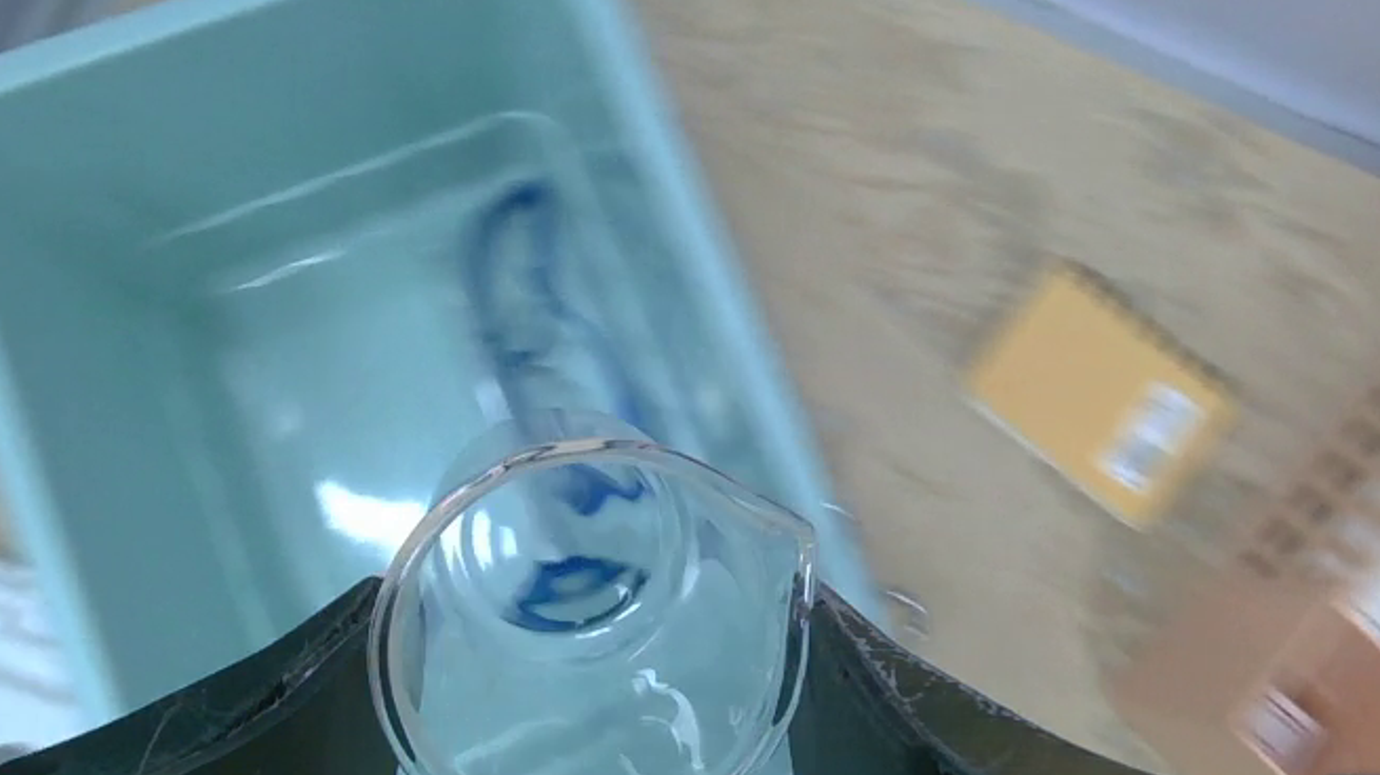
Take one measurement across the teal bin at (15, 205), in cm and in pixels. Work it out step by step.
Physical span ≈ 21.5 cm
Opposite edges: (3, 489), (715, 222)
Span in pixels = √((715 - 3)² + (489 - 222)²) = 760 px
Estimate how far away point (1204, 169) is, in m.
0.441
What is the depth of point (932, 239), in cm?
42.7
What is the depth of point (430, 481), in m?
0.394
